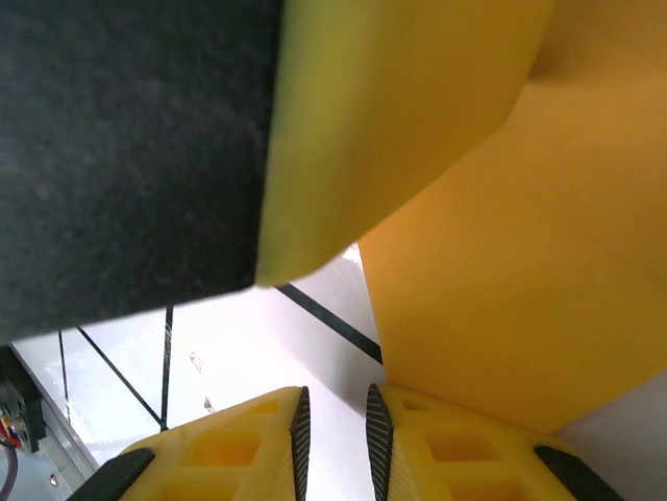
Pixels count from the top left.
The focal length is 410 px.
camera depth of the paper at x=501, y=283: 7.0 centimetres.
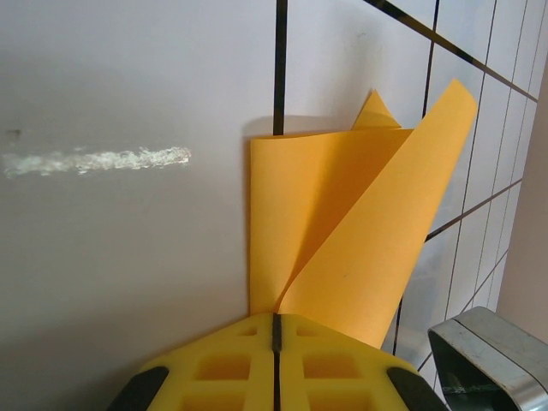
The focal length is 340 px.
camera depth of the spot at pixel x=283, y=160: 8.5 centimetres.
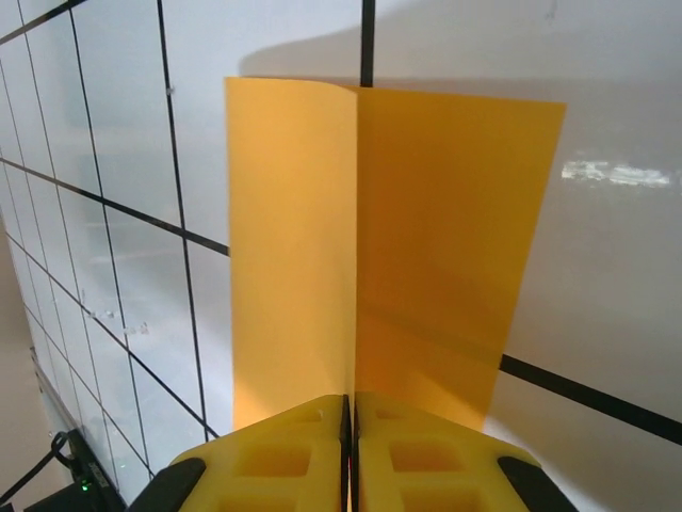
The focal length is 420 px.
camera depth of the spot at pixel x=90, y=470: 44.6 centimetres.
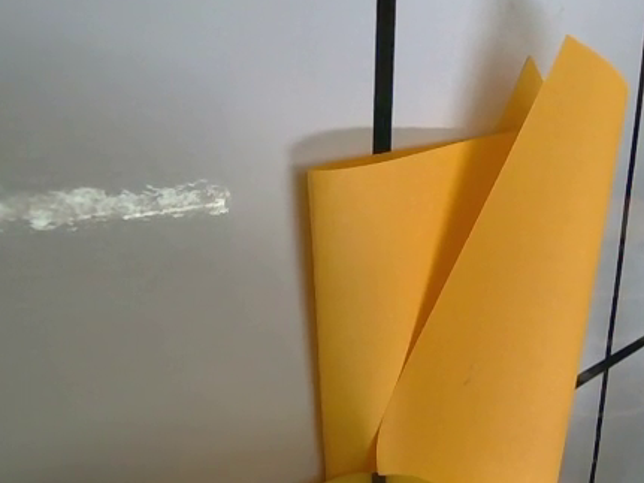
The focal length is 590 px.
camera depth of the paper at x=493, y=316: 9.7 centimetres.
